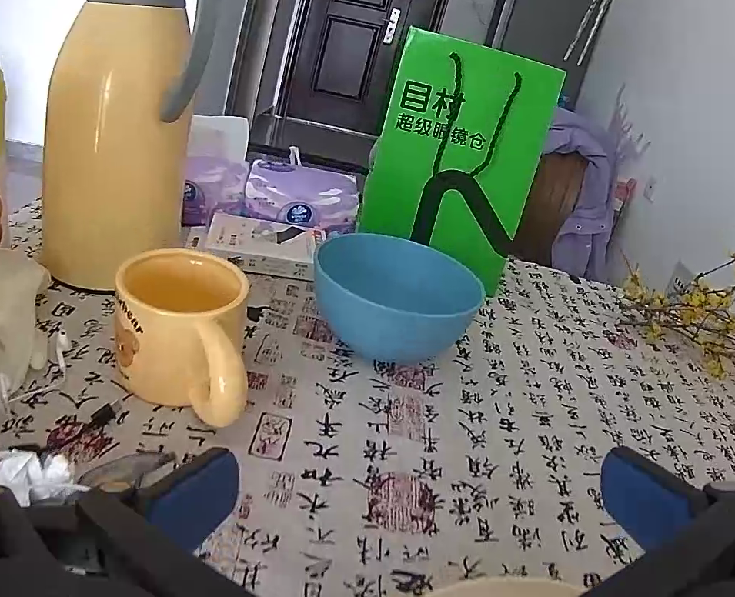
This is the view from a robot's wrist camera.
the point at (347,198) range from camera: 64.2 centimeters.
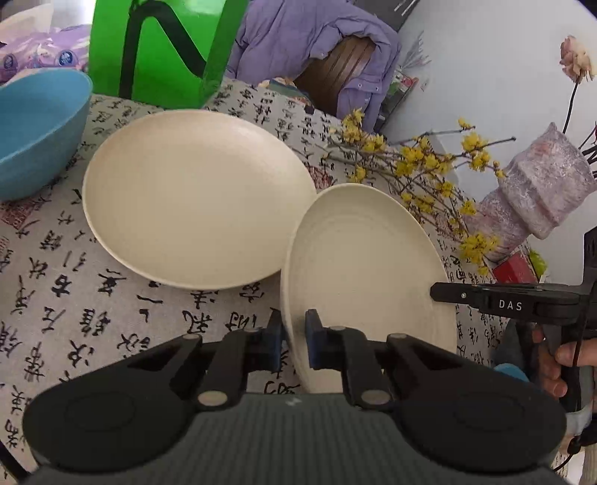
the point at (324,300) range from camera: 18.7 centimeters.
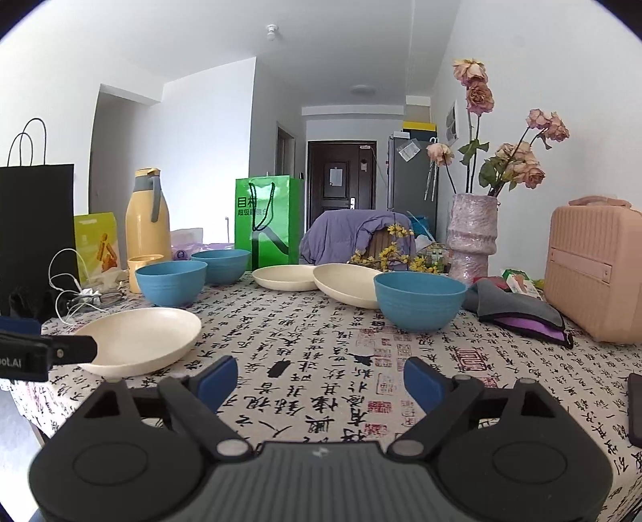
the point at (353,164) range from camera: 466.4 centimeters.
